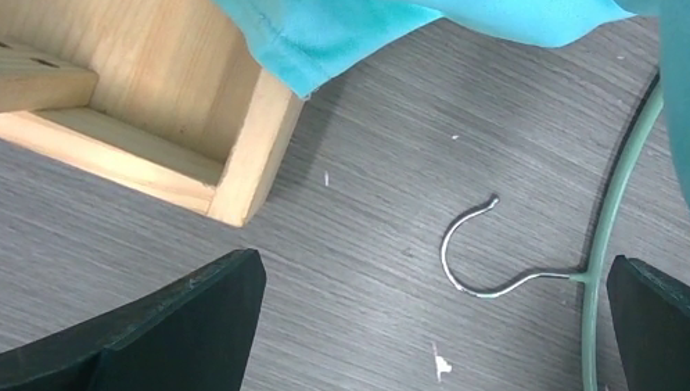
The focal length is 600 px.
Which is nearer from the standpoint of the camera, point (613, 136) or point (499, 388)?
point (613, 136)

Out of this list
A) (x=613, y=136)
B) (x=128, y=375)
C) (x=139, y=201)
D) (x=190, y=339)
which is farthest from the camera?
(x=139, y=201)

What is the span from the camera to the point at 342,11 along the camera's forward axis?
246 millimetres

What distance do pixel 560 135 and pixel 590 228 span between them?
0.054m

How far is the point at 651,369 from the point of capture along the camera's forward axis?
10.9 centimetres

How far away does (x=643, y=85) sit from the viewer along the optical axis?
0.952 feet

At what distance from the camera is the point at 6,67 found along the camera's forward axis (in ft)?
0.813

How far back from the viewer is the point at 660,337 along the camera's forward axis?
0.105 metres

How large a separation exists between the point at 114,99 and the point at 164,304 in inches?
8.66

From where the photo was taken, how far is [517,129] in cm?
30.1

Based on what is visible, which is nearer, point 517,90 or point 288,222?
point 517,90

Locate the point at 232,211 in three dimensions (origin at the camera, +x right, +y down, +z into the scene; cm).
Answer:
(-4.7, 0.7, 26.7)

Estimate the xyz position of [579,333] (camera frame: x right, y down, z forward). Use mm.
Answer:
(131, 77, 319)

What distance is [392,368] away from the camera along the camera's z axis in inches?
13.07

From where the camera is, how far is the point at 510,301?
31.9 centimetres

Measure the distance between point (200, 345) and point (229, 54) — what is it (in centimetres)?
20.7

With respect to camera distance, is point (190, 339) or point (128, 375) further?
point (190, 339)

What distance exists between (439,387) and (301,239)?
114mm

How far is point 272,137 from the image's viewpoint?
26.0 cm

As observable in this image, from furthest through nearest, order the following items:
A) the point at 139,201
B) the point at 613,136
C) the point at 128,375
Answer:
the point at 139,201 > the point at 613,136 > the point at 128,375

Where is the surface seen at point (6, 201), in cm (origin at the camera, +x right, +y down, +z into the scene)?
(-16.8, 0.3, 33.0)

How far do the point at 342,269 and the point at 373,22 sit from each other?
134 millimetres

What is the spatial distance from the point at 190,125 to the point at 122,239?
7.2cm
